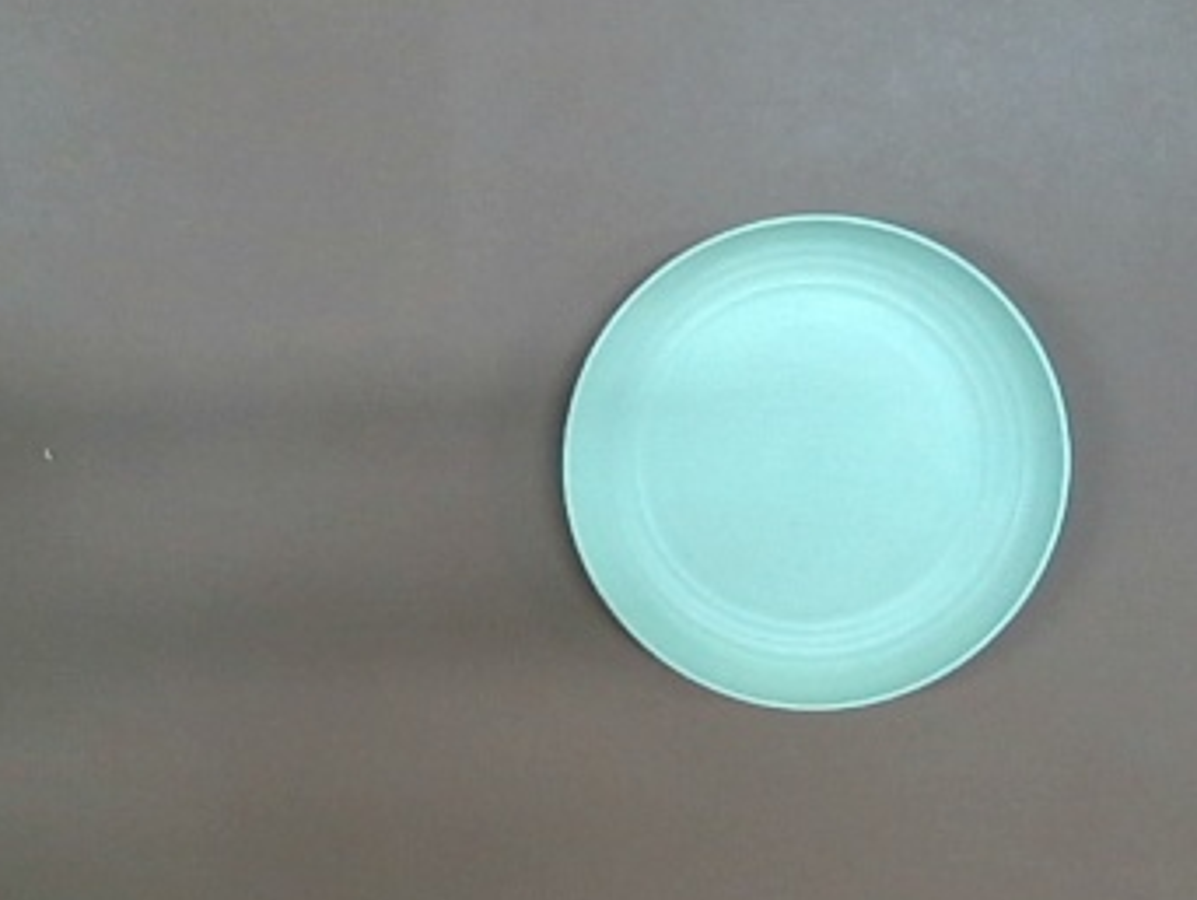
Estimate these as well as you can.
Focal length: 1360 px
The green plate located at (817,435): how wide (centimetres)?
That'd be about 22.4 cm.

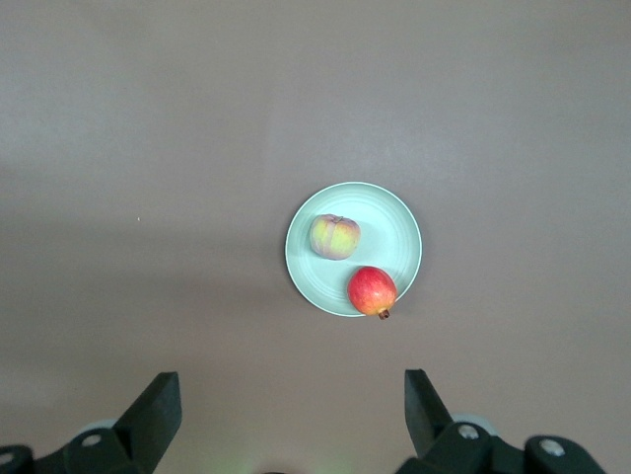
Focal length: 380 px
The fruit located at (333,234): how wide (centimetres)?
That'd be about 7.6 cm.

